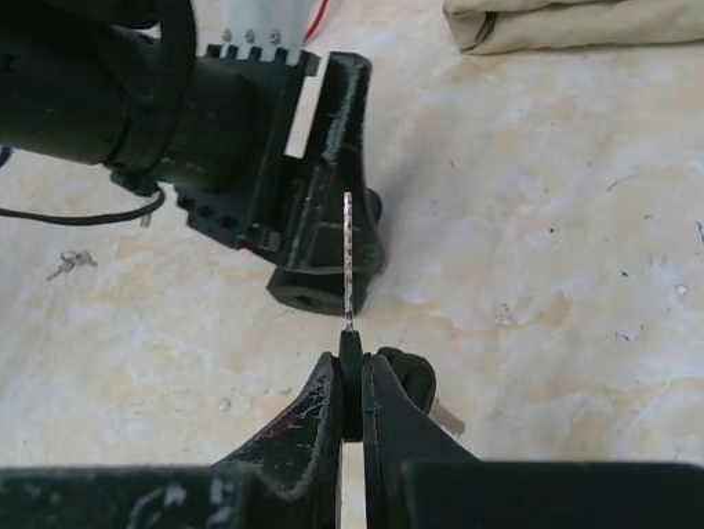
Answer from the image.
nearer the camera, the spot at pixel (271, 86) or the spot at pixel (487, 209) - the spot at pixel (271, 86)
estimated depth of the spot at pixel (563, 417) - 24 cm
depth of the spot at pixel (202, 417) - 33 cm
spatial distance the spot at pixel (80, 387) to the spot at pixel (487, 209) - 31 cm
